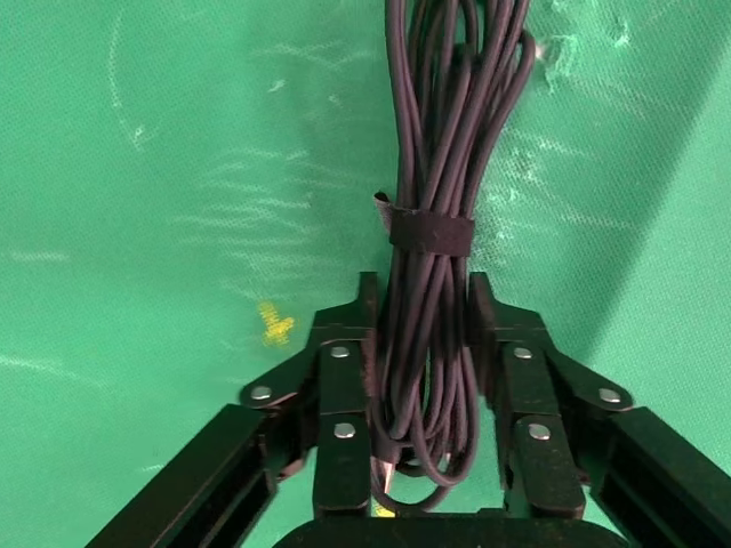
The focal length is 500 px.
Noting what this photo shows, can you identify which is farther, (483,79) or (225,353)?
(225,353)

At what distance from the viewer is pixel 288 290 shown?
173mm

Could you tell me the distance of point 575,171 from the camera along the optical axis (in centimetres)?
14.3

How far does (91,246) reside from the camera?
17.4 centimetres

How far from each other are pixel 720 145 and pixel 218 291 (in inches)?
6.49

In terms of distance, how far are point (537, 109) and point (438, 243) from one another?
0.050m

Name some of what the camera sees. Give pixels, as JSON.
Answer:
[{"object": "data cable", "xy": [431, 171]}]

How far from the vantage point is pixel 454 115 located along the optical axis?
13.0 centimetres

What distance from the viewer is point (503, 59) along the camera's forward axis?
127 mm

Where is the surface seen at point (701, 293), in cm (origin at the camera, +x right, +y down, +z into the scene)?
(10.6, 0.6, 14.9)

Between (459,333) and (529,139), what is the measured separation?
0.060m

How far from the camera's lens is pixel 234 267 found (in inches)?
6.78

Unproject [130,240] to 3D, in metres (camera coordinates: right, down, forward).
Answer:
(-0.079, -0.011, 0.173)

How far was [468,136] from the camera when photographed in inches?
5.16

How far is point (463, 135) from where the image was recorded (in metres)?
0.131

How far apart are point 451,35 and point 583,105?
0.142ft
